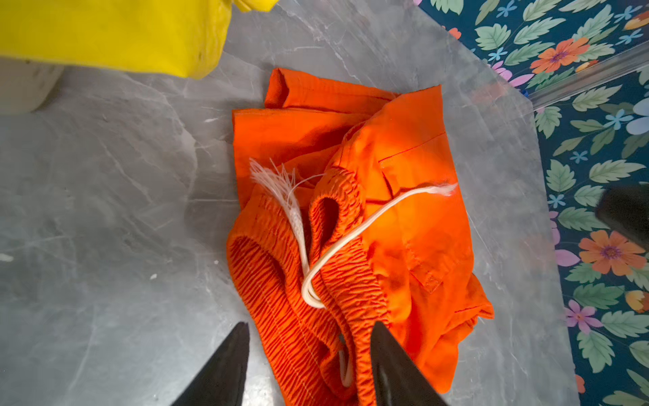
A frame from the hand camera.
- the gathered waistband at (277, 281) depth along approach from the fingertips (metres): 0.05
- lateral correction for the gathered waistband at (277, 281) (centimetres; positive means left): 2
